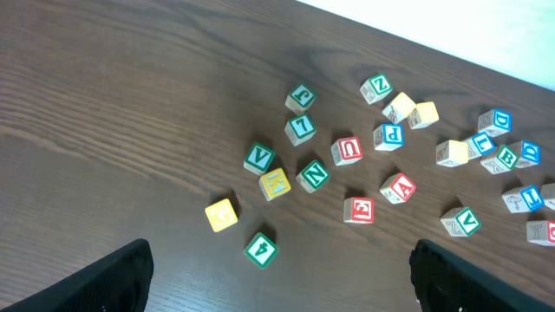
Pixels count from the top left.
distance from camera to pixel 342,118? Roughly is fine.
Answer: Pixel 342,118 has a depth from the camera of 423 millimetres.
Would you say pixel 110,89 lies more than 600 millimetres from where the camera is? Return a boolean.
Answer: false
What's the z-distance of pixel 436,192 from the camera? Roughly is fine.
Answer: The camera is separated from pixel 436,192 by 414 millimetres.
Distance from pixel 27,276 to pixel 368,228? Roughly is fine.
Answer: Straight-line distance, pixel 368,228 to pixel 27,276: 411 millimetres.
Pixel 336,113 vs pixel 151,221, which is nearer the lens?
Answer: Pixel 336,113 and pixel 151,221 differ in depth, and the closer of them is pixel 151,221.
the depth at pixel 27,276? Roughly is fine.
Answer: The camera sees pixel 27,276 at a depth of 311 millimetres.
